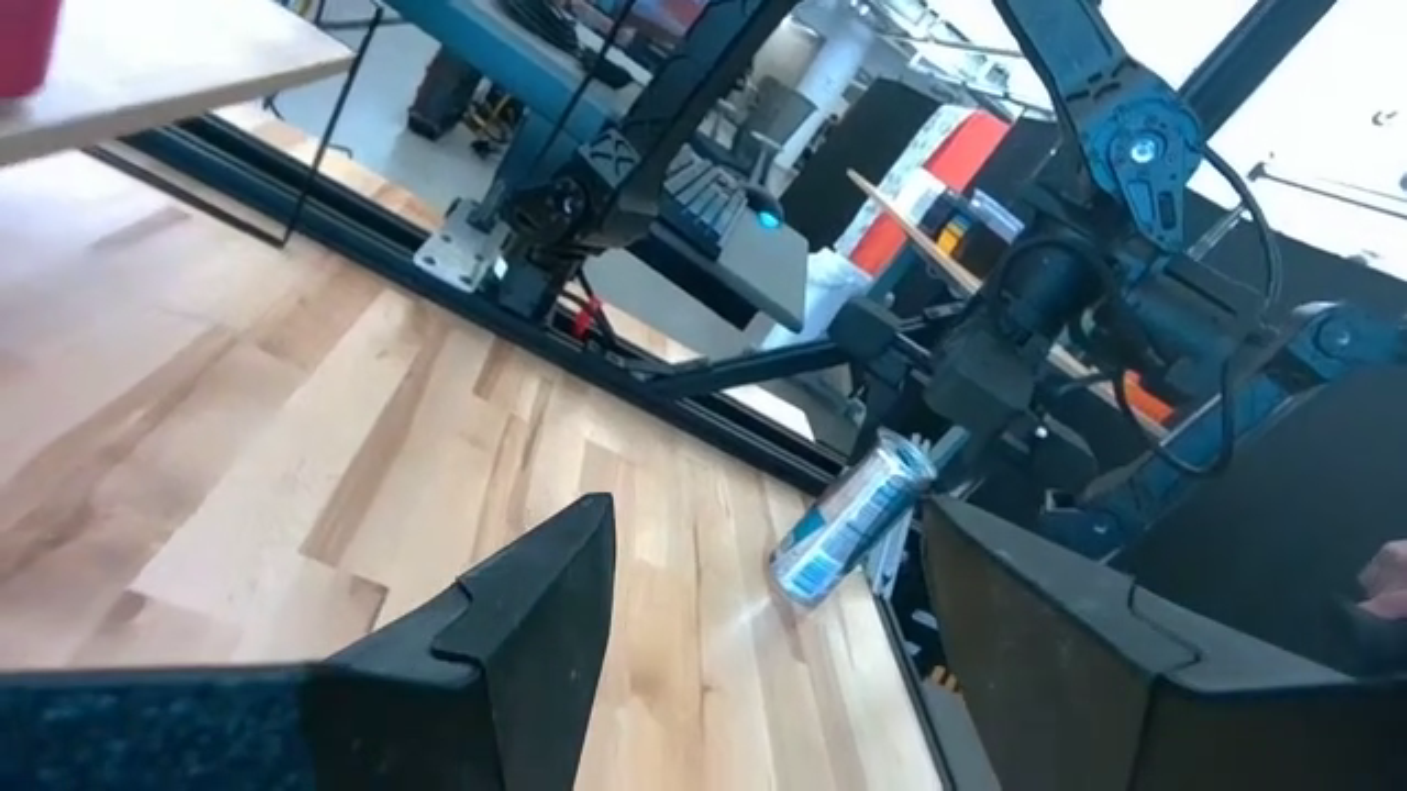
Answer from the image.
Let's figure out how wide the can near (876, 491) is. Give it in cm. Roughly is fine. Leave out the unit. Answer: 5
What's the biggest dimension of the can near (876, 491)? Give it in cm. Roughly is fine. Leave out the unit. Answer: 15
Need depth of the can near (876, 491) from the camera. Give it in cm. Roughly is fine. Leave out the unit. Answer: 49
